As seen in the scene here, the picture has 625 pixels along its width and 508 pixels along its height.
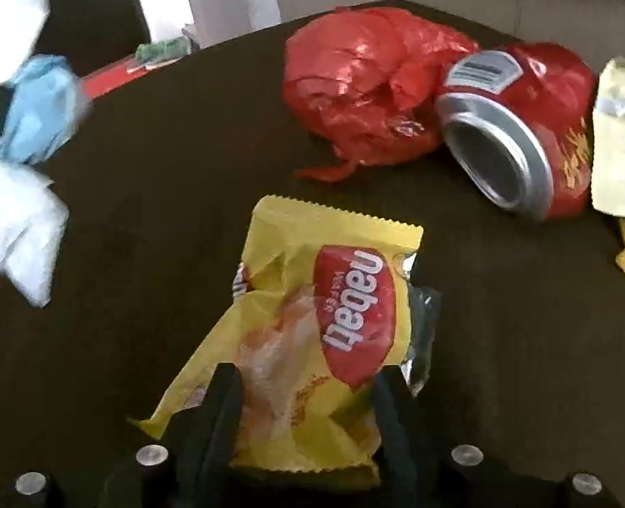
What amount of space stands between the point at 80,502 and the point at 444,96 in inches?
6.79

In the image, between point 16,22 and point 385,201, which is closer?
point 16,22

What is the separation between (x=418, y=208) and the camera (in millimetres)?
181

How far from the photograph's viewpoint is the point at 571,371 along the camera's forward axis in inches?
4.82

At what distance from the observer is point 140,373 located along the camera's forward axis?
0.140 meters

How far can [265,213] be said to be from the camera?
15.1 centimetres

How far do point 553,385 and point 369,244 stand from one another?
3.21 inches

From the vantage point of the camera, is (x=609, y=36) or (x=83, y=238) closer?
(x=83, y=238)

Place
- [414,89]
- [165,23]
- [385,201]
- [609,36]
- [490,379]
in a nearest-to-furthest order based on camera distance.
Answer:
[490,379] < [414,89] < [385,201] < [609,36] < [165,23]

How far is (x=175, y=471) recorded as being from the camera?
0.070m

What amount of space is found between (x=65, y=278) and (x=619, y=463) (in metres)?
0.242

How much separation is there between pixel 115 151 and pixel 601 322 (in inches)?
11.08

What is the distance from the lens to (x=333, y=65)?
176mm

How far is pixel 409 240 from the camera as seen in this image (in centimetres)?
14.5

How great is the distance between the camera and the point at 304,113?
0.198 meters

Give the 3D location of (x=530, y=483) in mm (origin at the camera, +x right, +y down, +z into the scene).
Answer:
(46, 47, 69)

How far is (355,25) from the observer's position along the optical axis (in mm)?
178

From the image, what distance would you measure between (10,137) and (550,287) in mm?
206

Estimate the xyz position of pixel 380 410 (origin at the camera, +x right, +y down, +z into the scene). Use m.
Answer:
(0.017, 0.038, 0.095)

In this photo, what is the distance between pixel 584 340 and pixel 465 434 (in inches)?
2.42

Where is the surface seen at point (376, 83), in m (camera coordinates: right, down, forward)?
(0.028, -0.075, 0.170)

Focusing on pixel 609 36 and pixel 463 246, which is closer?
pixel 463 246

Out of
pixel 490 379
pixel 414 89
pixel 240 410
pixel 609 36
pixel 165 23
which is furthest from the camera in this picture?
pixel 165 23
